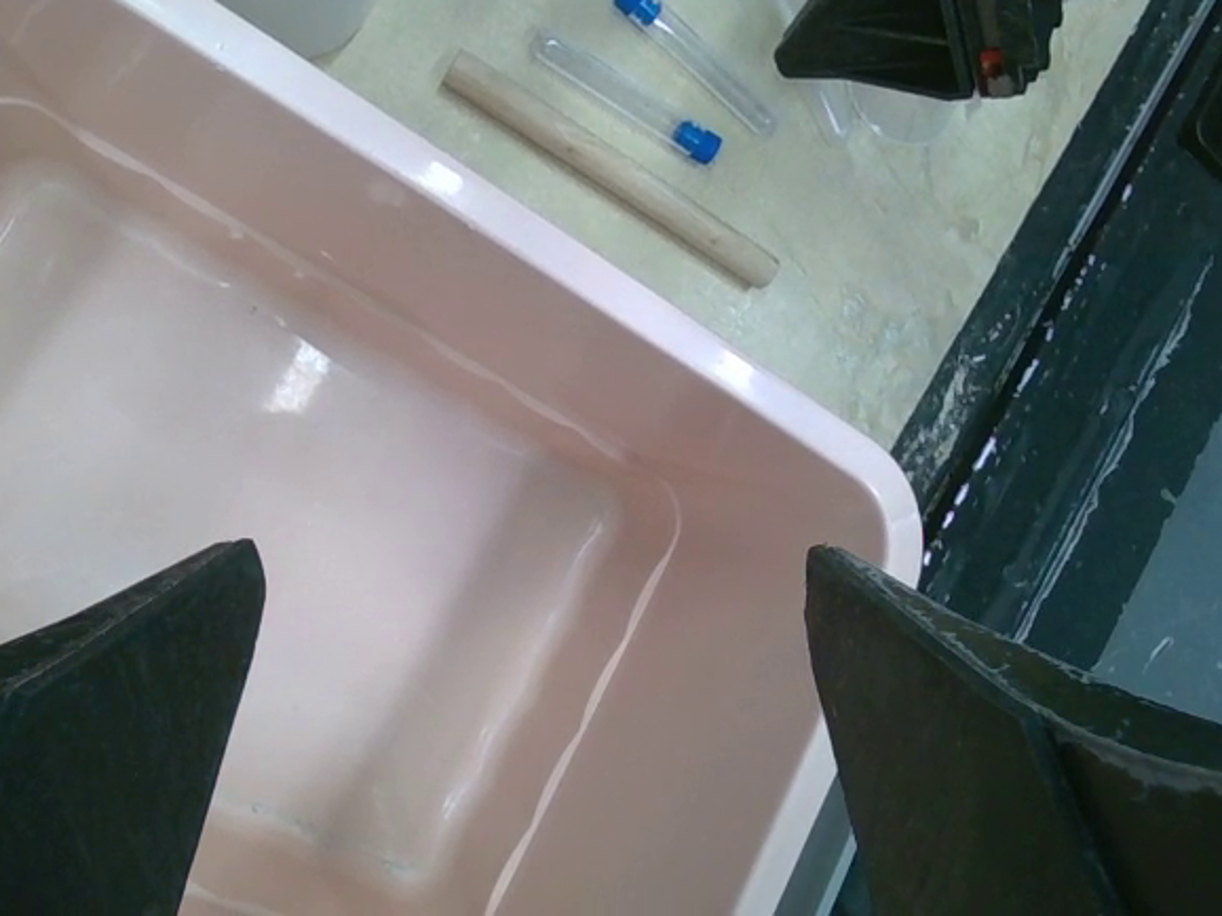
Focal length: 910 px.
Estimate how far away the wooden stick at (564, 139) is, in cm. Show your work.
Real size ≈ 15.1 cm
Endpoints: (452, 65), (772, 277)
Size in pixels = √((772 − 452)² + (277 − 65)²) = 384 px
Depth = focal length × real size / size in pixels = 910 × 15.1 / 384 = 35.8 cm
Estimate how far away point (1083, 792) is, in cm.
6.8
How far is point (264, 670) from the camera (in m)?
0.31
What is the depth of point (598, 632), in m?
0.33
